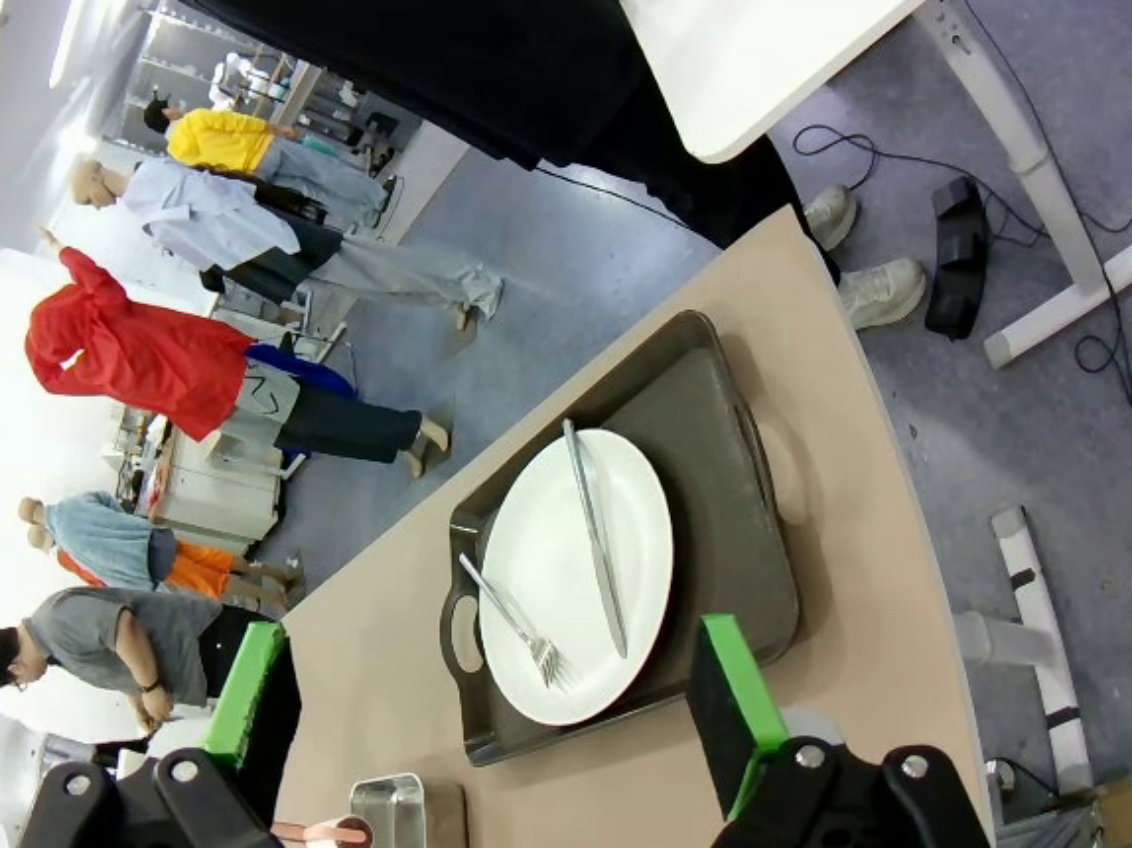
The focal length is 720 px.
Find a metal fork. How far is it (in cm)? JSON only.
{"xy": [541, 649], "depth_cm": 62.3}
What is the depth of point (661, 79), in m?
0.73
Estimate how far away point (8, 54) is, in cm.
304.6
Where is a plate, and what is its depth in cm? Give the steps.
Position in the image: (537, 561)
Edges: (562, 724), (591, 431)
Size in the image = sqrt((591 - 562)**2 + (724 - 431)**2) = 294 px
Actual size ~ 25.4 cm
Distance from the camera = focal length * actual size / size in the image = 720 * 25.4 / 294 = 62.2 cm
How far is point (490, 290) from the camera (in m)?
2.71
